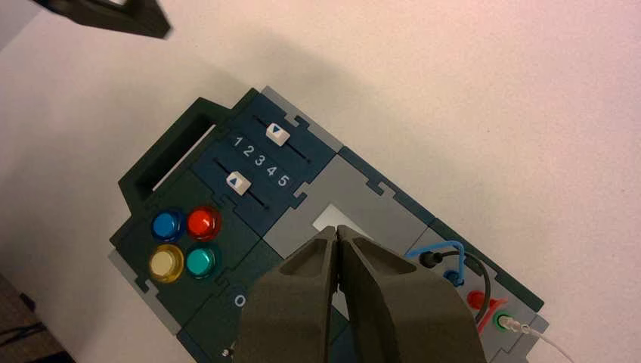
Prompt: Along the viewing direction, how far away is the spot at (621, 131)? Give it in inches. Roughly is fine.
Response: 13 inches.

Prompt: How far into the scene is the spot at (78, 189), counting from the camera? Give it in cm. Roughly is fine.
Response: About 41 centimeters.

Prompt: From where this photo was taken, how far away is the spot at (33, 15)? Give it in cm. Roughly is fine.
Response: 50 centimeters from the camera.

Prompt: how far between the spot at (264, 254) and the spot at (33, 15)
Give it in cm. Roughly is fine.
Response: I get 56 centimeters.

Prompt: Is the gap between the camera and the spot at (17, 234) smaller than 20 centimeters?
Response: No

